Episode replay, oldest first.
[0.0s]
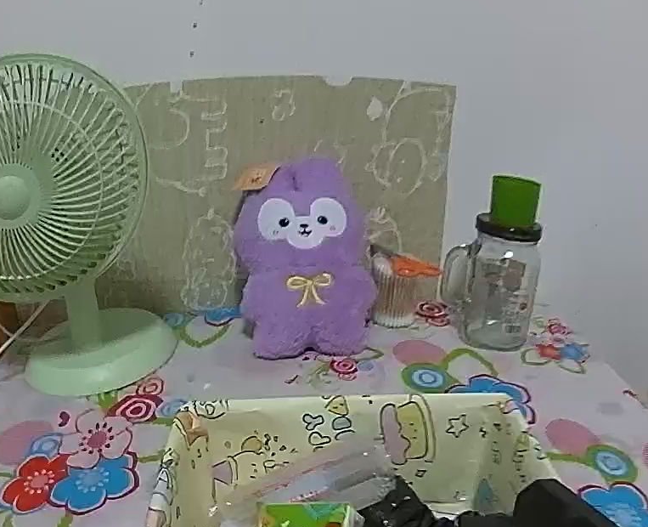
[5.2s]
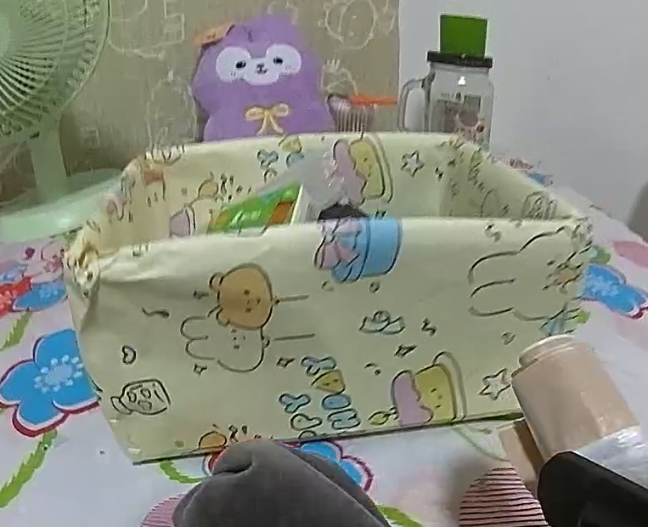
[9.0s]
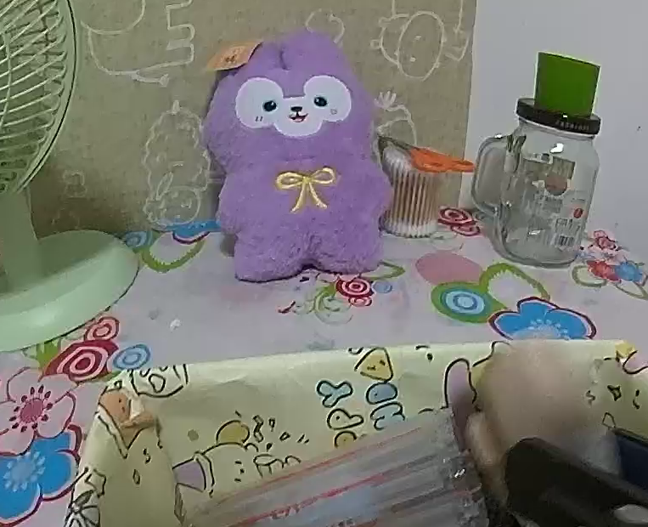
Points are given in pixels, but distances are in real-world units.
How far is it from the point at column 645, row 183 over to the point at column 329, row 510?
620 millimetres

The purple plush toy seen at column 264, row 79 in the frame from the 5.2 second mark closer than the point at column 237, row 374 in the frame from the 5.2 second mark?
No

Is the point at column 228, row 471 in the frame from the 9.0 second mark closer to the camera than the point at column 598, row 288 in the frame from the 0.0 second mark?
Yes

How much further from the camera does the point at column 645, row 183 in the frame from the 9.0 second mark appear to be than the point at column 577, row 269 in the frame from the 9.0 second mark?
137 millimetres

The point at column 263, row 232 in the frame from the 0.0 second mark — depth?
539 millimetres

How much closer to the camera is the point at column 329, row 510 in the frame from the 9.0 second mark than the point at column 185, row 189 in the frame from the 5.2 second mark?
155 millimetres

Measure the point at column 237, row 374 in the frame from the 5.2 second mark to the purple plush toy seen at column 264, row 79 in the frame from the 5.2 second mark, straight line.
422 millimetres

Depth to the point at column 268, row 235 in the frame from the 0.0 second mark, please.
536 millimetres

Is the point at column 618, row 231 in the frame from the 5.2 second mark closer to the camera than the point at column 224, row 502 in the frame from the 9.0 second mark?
No

